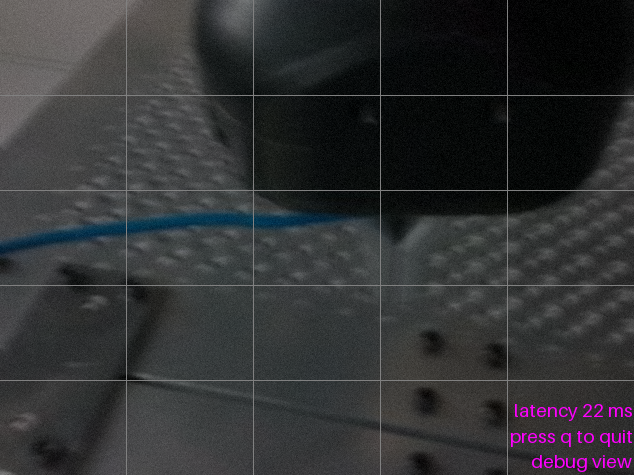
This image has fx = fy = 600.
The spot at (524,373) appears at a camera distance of two hundred seventy-one millimetres.
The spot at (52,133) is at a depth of three hundred seventy-one millimetres.
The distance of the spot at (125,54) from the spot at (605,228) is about three hundred forty-one millimetres.
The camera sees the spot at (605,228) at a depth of three hundred forty-three millimetres.
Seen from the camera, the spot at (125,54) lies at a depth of four hundred thirty-nine millimetres.
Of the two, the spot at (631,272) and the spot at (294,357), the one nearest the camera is the spot at (294,357).
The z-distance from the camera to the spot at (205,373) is two hundred sixty-two millimetres.
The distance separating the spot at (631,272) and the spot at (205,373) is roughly two hundred twenty-nine millimetres.
